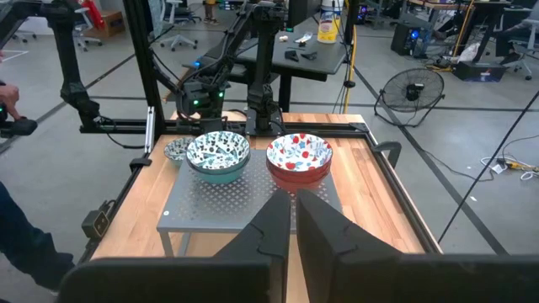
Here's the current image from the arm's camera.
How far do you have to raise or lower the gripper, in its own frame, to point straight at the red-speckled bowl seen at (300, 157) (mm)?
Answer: down by 127 millimetres
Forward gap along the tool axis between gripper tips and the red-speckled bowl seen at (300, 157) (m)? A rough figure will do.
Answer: 0.37 metres
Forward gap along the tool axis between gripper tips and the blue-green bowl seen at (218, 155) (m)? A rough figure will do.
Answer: 0.39 metres
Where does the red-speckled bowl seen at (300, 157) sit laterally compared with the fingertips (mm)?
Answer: right by 50 millimetres
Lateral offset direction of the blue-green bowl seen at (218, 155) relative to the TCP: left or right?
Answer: left
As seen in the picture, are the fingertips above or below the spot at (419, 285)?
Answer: above
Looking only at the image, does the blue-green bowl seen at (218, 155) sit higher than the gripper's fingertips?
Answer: yes
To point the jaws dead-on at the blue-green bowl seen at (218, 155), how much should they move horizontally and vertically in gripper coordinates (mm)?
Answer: left by 103 millimetres and down by 132 millimetres
